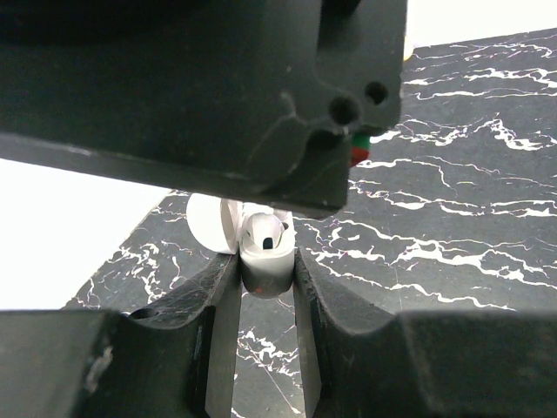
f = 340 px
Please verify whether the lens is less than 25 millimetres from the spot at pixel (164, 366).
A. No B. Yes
A
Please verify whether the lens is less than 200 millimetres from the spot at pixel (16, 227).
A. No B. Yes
A
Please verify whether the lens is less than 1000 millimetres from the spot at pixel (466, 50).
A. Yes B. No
A
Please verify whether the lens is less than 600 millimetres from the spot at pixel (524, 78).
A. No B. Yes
B
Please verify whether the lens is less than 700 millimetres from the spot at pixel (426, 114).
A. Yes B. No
A
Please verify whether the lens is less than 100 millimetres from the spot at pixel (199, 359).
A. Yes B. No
A
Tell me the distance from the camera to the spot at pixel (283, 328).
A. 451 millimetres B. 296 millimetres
B
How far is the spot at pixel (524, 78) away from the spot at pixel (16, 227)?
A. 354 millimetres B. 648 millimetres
B
